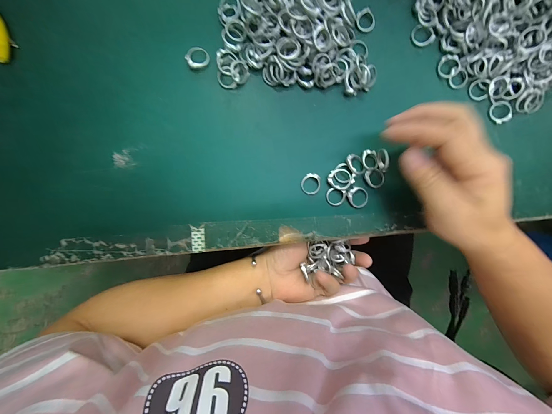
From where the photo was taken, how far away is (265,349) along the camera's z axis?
16.3cm

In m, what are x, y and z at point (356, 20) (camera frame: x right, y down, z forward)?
(0.082, -0.189, 0.236)

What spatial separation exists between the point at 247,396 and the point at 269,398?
14 mm

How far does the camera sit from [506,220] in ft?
0.584

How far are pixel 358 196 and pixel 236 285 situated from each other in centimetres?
15.9

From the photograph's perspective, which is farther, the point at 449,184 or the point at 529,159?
the point at 529,159

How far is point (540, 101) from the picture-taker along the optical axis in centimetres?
24.6

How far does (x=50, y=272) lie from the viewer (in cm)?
93.0

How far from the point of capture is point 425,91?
0.818ft

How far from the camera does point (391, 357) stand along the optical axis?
0.178m

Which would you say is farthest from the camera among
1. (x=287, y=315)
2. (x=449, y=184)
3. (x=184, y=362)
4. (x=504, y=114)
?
(x=504, y=114)

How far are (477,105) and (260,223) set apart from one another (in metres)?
0.264

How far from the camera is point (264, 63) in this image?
228mm

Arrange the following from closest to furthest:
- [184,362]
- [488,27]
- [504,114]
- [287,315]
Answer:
[184,362], [287,315], [488,27], [504,114]

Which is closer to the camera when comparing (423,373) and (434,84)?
(423,373)

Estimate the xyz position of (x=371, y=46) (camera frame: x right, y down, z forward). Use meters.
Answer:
(0.098, -0.166, 0.241)

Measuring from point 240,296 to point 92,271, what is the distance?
3.253 feet

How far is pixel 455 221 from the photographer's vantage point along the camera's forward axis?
0.590 ft

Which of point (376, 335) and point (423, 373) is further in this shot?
point (376, 335)

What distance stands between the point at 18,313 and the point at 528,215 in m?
1.579

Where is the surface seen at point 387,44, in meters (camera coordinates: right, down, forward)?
(0.116, -0.169, 0.242)

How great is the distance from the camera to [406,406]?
0.143m
